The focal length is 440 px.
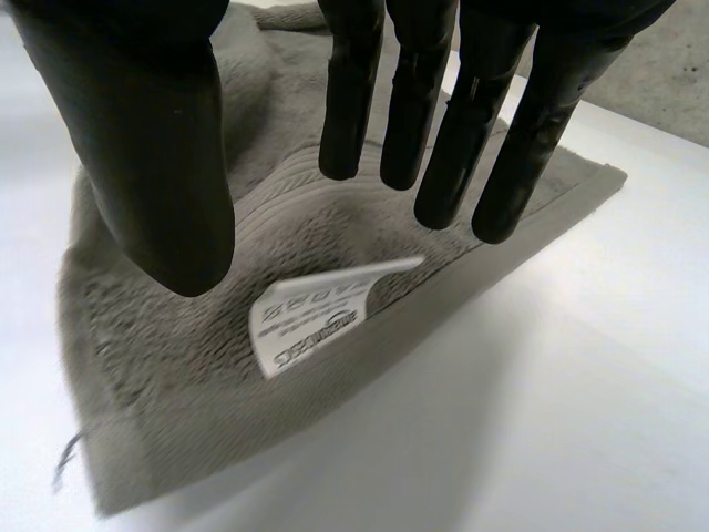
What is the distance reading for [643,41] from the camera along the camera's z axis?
0.572 m

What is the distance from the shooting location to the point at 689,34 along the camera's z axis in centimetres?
54.1

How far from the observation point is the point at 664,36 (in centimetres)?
55.6

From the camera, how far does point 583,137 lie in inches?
20.80

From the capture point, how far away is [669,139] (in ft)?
1.848

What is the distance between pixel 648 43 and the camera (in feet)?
1.864
